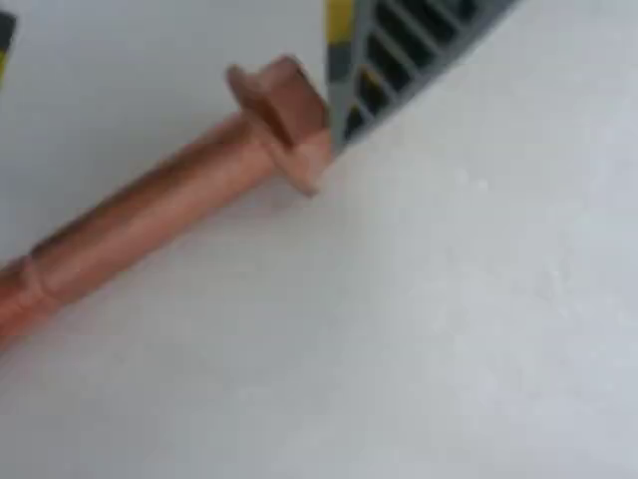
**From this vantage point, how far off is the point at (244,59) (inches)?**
Estimated at 5.2 in.

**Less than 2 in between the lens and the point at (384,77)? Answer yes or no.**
No.

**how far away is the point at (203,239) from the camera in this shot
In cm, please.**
It's roughly 14.1 cm from the lens.

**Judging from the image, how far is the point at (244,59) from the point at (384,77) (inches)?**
Just about 2.5 in.

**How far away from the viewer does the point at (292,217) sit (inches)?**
Estimated at 5.6 in.

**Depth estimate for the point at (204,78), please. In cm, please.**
13.3 cm, roughly.

